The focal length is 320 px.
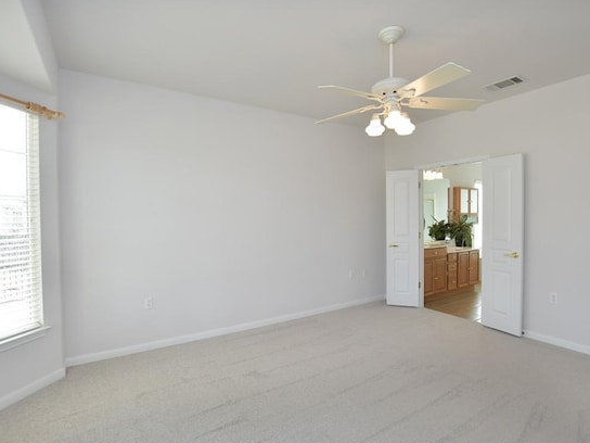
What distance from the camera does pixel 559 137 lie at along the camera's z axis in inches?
134

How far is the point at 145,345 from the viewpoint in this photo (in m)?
3.28

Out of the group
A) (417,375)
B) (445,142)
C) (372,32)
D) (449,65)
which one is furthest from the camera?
(445,142)

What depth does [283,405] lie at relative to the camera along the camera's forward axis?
92.2 inches

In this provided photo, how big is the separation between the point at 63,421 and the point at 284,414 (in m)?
1.51

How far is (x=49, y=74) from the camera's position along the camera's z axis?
2.34 m

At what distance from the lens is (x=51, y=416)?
219cm

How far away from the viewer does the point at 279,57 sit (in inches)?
107

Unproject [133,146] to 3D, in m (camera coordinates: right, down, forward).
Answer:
(-1.65, -0.77, 3.20)

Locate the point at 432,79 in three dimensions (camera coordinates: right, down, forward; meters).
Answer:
(0.82, -0.85, 1.93)

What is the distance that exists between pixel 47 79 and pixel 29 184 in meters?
0.83

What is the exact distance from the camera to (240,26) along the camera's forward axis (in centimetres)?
226

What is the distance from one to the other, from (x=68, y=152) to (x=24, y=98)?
0.56 m

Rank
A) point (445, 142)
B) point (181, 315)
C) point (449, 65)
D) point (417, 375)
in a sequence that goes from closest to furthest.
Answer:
point (449, 65) → point (417, 375) → point (181, 315) → point (445, 142)

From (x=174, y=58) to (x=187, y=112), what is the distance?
0.80 m

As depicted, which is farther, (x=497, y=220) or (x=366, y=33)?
(x=497, y=220)

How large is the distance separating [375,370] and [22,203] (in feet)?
10.7

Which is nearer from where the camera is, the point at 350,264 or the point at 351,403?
the point at 351,403

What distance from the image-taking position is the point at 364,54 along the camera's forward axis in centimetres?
265

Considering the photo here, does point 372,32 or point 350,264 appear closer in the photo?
point 372,32

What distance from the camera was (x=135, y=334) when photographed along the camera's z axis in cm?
323

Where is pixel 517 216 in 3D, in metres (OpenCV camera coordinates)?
(2.52, -0.06, 3.66)

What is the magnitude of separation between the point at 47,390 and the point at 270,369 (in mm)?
1804
